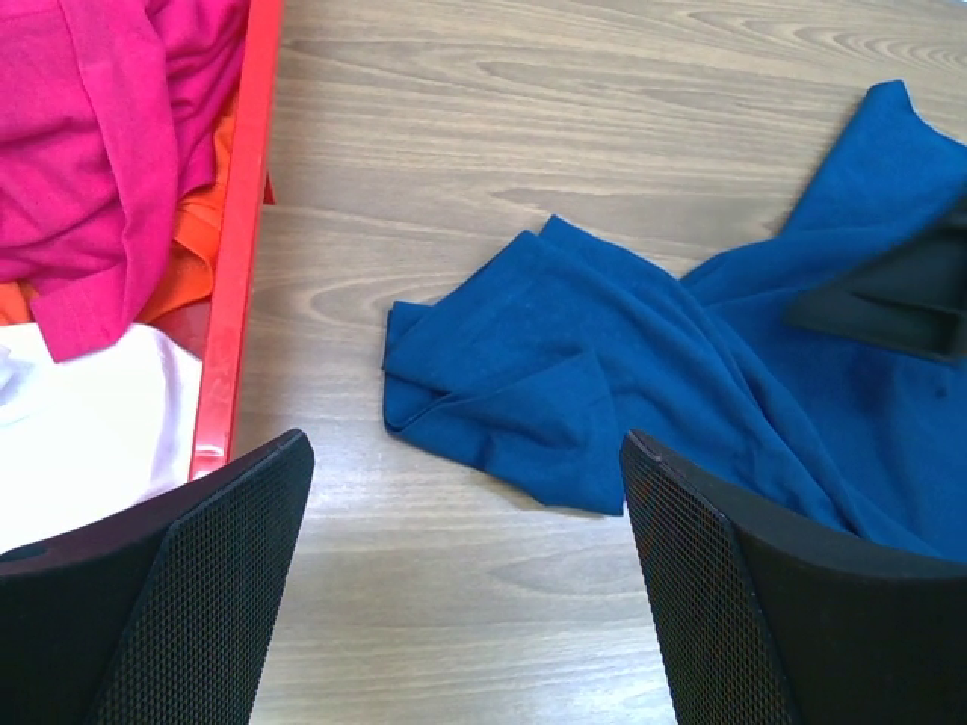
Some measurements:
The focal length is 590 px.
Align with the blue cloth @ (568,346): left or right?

right

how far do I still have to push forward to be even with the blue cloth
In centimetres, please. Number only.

13.4

